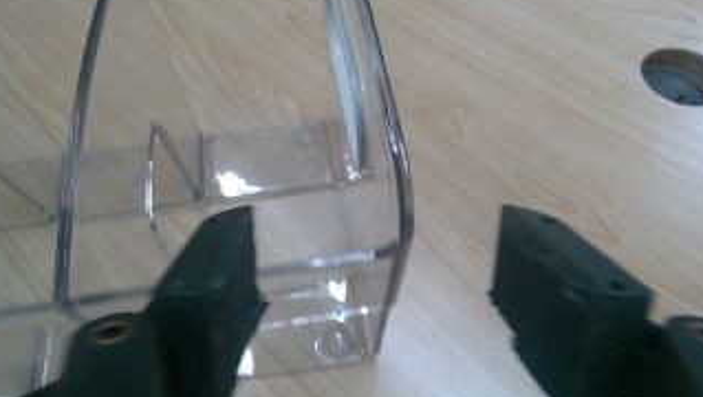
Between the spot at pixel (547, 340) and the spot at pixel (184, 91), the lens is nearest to the spot at pixel (547, 340).
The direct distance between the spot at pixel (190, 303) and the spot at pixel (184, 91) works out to 0.267 m.
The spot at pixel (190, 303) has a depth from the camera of 0.068 m.
